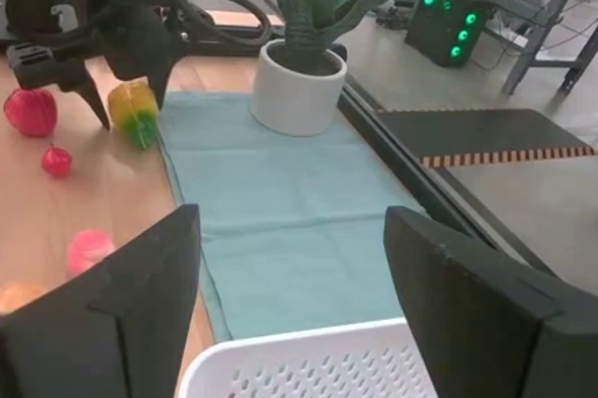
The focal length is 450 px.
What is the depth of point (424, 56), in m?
3.207
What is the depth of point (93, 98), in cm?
40.4
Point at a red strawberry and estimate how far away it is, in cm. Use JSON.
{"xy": [30, 113], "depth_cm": 40.6}
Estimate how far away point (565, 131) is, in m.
2.571
